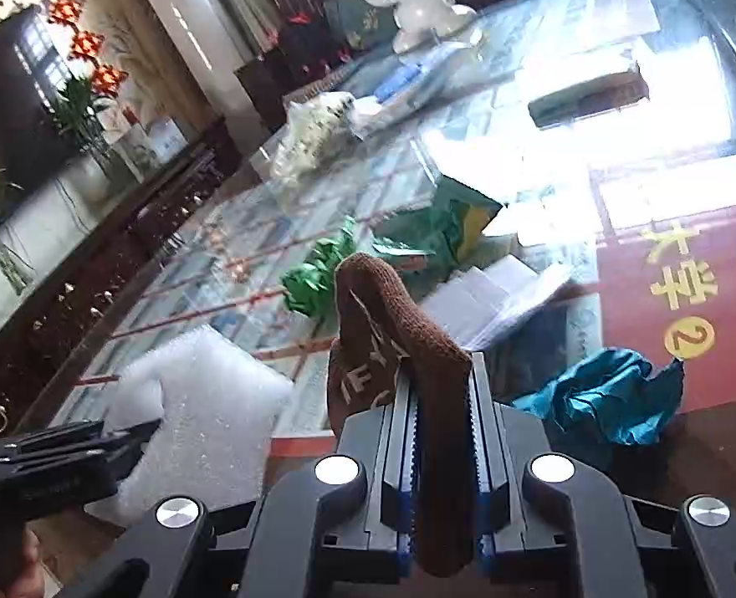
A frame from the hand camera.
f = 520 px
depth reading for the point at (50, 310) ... 146.6 cm.
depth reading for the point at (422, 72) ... 67.0 cm.
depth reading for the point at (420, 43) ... 109.4 cm.
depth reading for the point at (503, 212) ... 36.7 cm.
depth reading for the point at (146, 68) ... 246.9 cm.
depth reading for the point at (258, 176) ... 88.2 cm.
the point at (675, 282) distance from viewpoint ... 22.7 cm.
